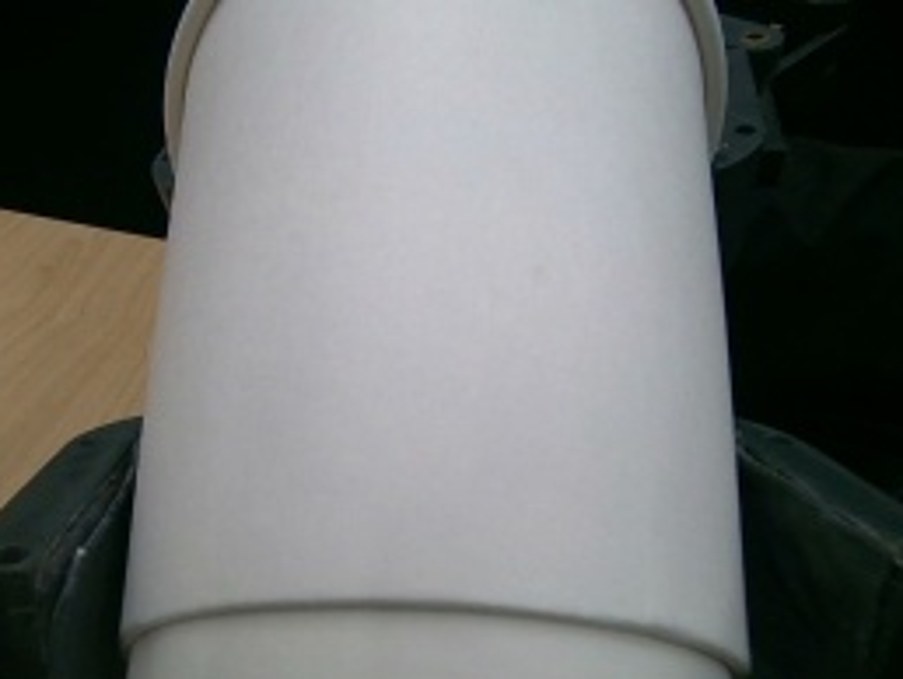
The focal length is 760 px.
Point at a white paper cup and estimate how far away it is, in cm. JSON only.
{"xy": [435, 638], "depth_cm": 5.7}
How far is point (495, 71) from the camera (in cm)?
6.4
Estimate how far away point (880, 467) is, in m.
0.397
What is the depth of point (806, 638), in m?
0.073
